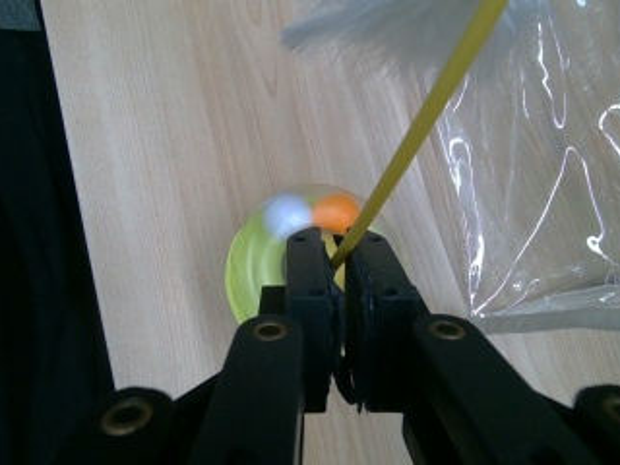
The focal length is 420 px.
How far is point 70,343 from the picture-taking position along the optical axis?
31.4cm

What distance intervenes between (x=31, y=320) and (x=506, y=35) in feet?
1.302

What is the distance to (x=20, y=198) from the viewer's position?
1.019 feet

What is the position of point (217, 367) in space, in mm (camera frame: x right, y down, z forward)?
(-52, 76, 235)

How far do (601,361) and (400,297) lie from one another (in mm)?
260

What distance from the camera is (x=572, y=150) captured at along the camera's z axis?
0.284m

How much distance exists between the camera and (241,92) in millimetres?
259

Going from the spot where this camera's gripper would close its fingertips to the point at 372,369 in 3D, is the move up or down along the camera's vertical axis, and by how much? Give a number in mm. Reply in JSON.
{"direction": "down", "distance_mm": 20}

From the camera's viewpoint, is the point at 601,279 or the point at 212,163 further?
the point at 601,279

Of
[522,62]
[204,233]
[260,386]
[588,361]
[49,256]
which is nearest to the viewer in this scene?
[260,386]

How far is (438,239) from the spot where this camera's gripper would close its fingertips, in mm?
168

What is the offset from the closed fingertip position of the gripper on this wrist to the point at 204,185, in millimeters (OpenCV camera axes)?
(-68, -34, 135)

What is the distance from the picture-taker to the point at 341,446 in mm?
240

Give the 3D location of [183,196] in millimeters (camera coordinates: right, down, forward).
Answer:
(-74, -21, 245)

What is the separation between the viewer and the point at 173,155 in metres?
0.248

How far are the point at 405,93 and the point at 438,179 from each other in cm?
5.9

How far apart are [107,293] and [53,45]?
0.503 feet

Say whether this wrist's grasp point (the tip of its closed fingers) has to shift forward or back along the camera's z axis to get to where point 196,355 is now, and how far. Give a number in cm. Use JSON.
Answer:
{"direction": "forward", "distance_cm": 12.2}

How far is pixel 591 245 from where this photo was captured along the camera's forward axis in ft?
0.909

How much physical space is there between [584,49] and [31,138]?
408 millimetres

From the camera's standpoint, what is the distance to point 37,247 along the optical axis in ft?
1.025

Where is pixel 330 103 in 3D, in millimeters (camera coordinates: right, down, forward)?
(13, -81, 265)

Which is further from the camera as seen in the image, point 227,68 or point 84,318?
point 84,318

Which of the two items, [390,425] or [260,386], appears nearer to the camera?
[260,386]

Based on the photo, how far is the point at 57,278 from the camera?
314mm

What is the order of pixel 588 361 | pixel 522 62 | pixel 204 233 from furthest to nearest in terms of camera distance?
pixel 522 62
pixel 588 361
pixel 204 233

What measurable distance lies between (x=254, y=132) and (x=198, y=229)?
68 mm
